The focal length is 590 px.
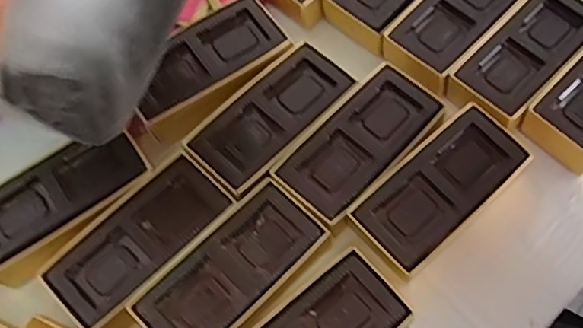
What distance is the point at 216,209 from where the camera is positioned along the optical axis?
1.275ft

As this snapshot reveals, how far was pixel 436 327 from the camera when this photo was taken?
359 millimetres

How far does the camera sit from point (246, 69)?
1.411 ft

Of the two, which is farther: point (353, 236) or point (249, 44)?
point (249, 44)

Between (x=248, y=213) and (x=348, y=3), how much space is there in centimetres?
17.8

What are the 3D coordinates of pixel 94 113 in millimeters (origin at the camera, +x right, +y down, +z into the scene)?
(-91, -23, 302)

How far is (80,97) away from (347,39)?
22.6cm

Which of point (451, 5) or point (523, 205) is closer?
point (523, 205)

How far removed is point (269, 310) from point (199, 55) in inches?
7.37

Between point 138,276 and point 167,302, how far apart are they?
30mm

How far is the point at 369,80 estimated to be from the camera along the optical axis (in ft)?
1.357

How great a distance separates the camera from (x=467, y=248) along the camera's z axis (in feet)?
1.232

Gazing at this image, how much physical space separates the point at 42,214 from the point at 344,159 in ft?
0.638

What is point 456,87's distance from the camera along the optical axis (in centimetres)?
40.1

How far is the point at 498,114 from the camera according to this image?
1.251ft

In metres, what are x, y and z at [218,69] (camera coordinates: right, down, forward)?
(-0.050, -0.066, 0.434)

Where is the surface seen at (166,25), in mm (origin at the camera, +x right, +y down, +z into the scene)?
(-60, -68, 310)

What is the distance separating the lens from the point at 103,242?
1.296 ft

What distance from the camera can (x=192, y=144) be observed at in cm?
40.9

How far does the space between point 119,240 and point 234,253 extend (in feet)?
0.241
